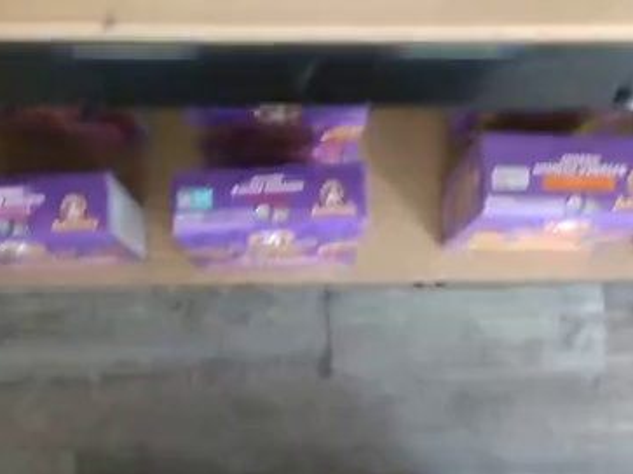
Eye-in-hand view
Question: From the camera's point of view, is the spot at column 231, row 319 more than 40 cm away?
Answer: yes

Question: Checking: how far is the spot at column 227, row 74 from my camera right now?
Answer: 32.7 cm

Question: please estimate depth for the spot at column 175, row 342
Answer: 100.2 cm

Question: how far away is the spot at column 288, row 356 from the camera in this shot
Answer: 100.1 cm

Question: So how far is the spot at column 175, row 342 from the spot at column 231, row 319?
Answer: 5.7 cm

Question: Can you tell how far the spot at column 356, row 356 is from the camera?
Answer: 100.2 cm

